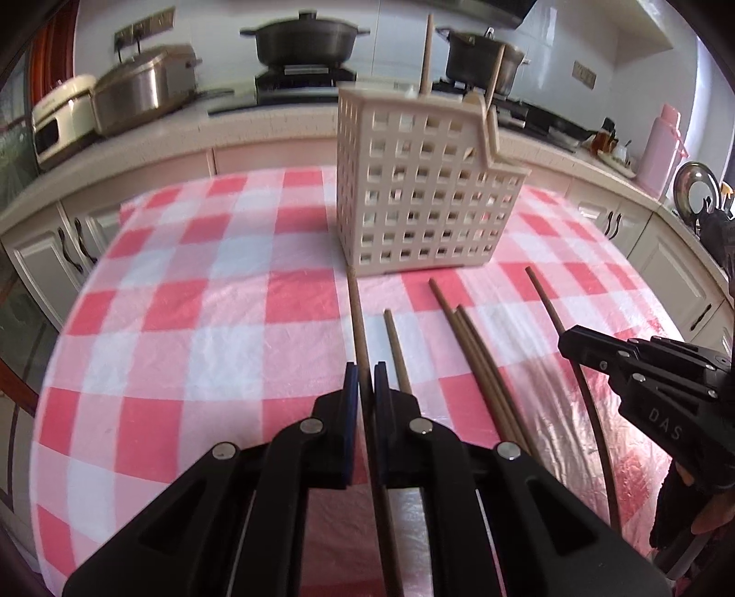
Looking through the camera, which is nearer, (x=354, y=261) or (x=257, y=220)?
(x=354, y=261)

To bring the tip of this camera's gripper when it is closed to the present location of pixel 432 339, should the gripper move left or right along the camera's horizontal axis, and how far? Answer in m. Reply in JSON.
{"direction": "right", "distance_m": 0.048}

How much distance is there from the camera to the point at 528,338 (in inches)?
8.24

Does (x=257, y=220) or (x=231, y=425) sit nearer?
(x=231, y=425)

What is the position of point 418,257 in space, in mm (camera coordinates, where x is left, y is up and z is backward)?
(-44, 38, -236)

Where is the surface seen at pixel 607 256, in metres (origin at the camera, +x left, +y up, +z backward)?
(-0.396, 0.075, -0.337)

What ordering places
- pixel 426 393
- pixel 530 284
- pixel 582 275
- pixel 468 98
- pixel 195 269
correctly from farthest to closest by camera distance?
pixel 582 275 → pixel 530 284 → pixel 195 269 → pixel 468 98 → pixel 426 393

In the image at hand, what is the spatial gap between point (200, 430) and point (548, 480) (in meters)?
0.175

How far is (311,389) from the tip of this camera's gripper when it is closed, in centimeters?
5.4

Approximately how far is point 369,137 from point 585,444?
26.0cm

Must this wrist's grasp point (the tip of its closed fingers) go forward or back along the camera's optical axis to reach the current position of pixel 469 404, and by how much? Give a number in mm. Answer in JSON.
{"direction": "forward", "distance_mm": 38}

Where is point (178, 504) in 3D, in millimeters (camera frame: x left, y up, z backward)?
(43, -46, -41)

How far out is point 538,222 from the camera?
364 millimetres

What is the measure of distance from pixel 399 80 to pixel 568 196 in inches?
26.26

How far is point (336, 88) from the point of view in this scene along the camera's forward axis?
1.557 ft

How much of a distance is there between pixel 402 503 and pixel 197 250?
0.280 m

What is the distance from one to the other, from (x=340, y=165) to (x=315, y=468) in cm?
22.0

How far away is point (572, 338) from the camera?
14.2 cm

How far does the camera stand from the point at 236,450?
0.203 ft

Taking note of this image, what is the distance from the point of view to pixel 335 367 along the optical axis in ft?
0.593

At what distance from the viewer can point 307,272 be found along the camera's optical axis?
0.240 m

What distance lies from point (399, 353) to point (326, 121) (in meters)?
0.335

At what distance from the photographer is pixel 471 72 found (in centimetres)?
49.3

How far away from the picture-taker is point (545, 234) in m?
0.340

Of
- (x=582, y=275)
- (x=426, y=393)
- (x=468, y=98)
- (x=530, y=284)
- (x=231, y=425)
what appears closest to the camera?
(x=231, y=425)

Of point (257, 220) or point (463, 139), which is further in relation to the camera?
point (257, 220)

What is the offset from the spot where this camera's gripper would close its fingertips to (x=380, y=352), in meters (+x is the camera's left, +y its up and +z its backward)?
(-0.009, 0.001, -0.060)
